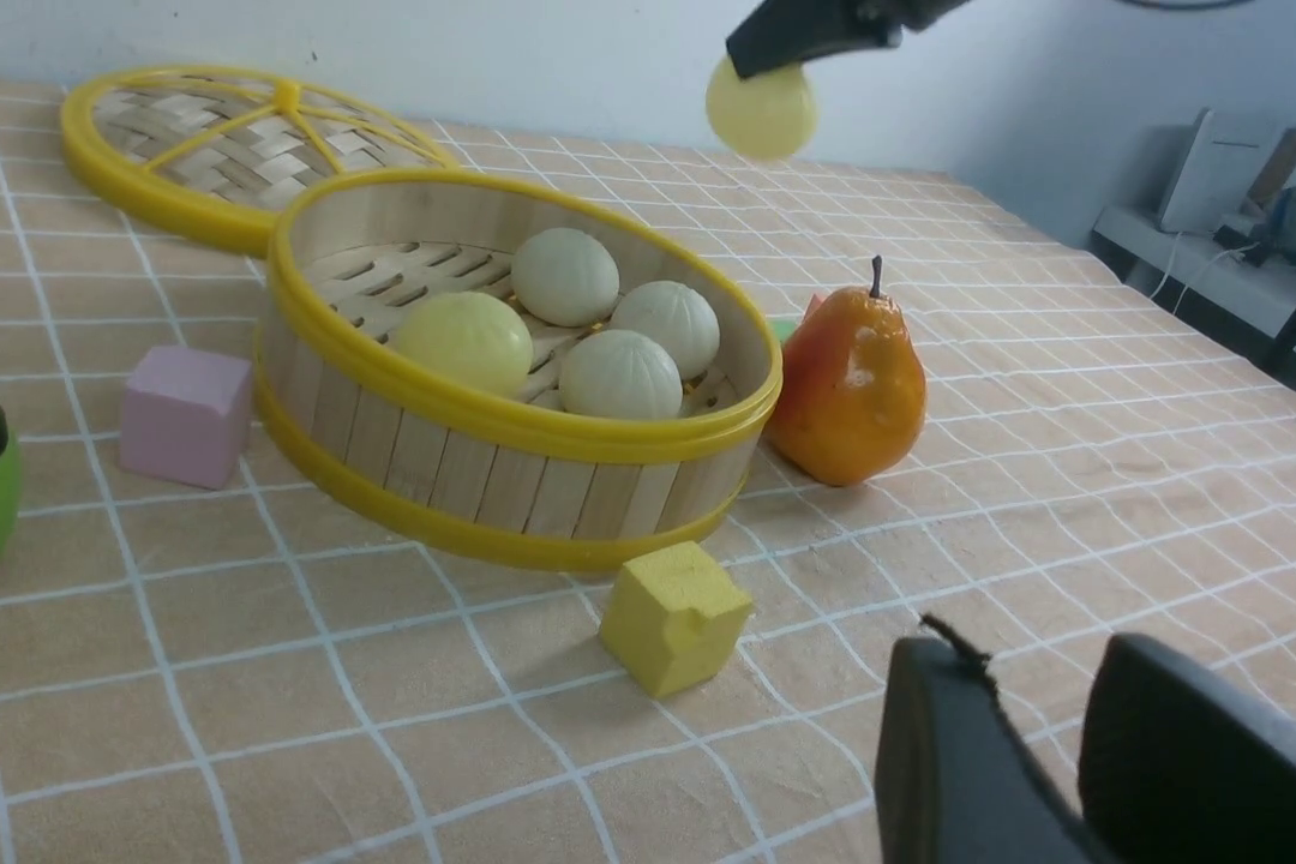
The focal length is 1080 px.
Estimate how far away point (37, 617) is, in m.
0.32
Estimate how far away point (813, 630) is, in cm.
42.3
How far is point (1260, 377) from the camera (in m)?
0.88
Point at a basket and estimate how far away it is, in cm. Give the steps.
Location: (514, 481)
Endpoints: (270, 294), (753, 455)
Apparent span = sqrt((753 - 270)^2 + (455 - 294)^2) = 509 px
Actual span ≈ 19.7 cm
Distance from the camera = focal length * actual span / apparent span = 1080 * 19.7 / 509 = 41.8 cm
